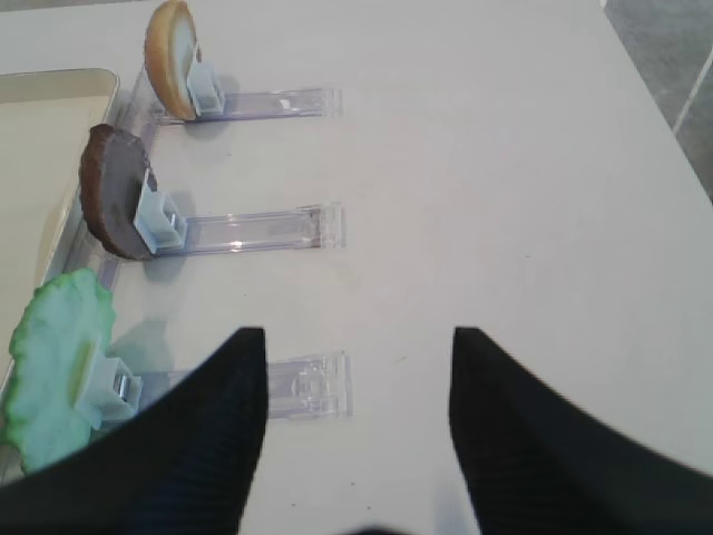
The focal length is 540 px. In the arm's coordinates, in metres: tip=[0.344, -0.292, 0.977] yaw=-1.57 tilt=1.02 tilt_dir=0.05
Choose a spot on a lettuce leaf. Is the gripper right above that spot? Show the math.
Lettuce leaf: at (56, 361)
Where the gripper would land: (384, 529)
Offset right in the picture: about -0.156 m
Offset up in the picture: about 0.063 m
Picture right, in the arm's axes = (cos(yaw), sin(yaw)) = (cos(-1.57), sin(-1.57)) = (0.001, -1.000)
Picture up, in the arm's axes = (-sin(yaw), cos(yaw)) = (1.000, 0.001)
Move = offset right * picture right + offset up * picture up = -0.156 * (0.001, -1.000) + 0.063 * (1.000, 0.001) = (0.063, 0.156) m
New position = tip + move = (0.344, -0.292) + (0.063, 0.156) = (0.407, -0.136) m
Distance to move = sqrt(0.063^2 + 0.156^2) = 0.168 m
Lined up (within 0.02 m)? 0.168 >= 0.02, so no
